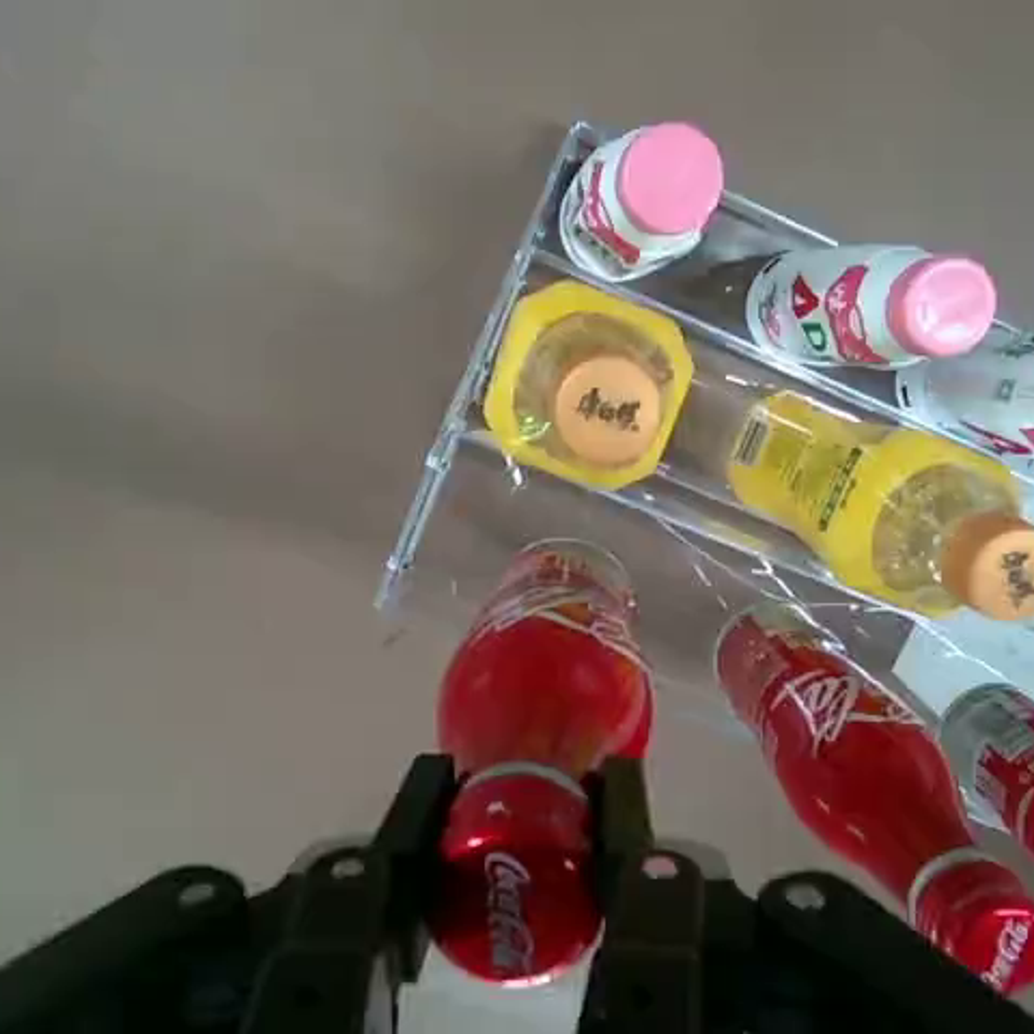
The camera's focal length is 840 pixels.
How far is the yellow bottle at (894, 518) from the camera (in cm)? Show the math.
Real size: about 5.8 cm
Edges: (866, 590), (928, 434)
Size in pixels = sqrt((928 - 866)^2 + (590 - 434)^2) = 168 px
Depth = focal length * real size / size in pixels = 840 * 5.8 / 168 = 29.0 cm
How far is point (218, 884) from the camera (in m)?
0.107
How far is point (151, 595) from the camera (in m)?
0.543
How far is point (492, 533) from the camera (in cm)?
54.6
